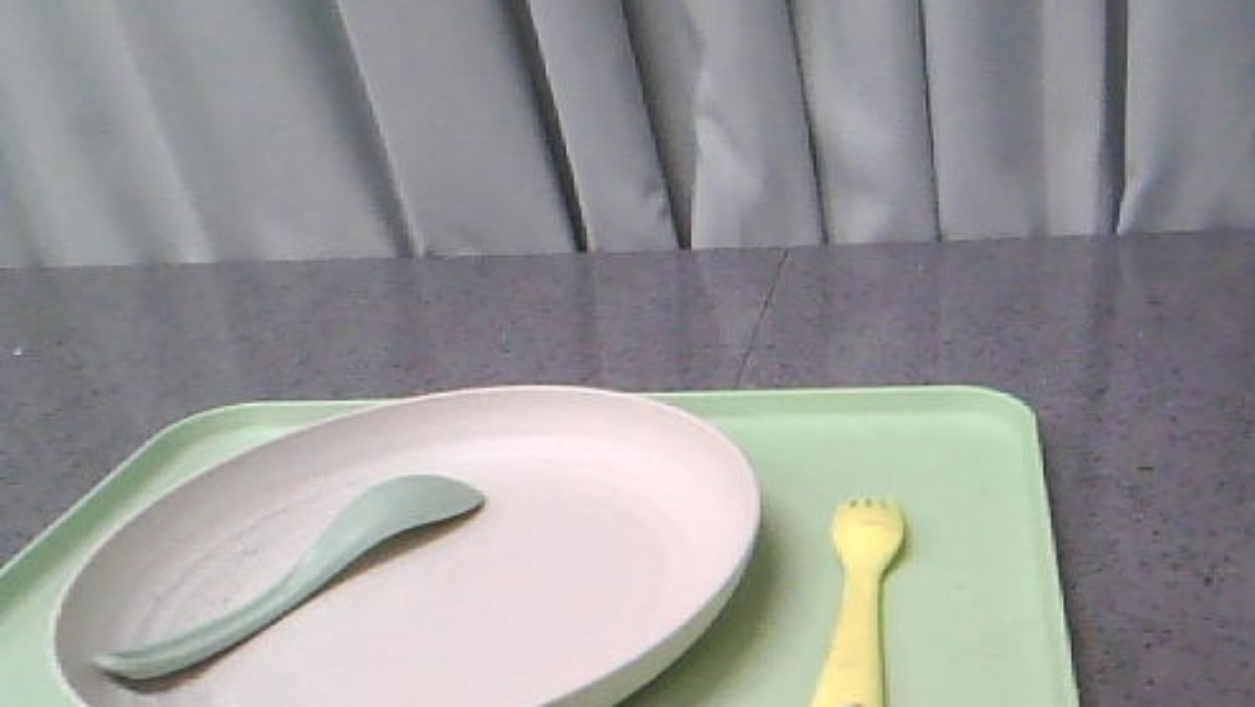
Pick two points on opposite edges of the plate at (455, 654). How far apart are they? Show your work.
True size ≈ 21.4 cm
Edges: (58, 677), (758, 502)
Size in pixels = √((758 - 58)² + (677 - 502)²) = 722 px
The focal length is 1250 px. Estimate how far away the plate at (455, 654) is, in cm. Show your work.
Depth = focal length · true size / size in pixels = 1250 · 21.4 / 722 = 37.0 cm
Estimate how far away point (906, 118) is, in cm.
71.9
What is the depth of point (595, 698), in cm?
34.8
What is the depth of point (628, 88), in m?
0.73
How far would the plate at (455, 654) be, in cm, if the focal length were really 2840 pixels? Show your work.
Depth = focal length · true size / size in pixels = 2840 · 21.4 / 722 = 84.2 cm
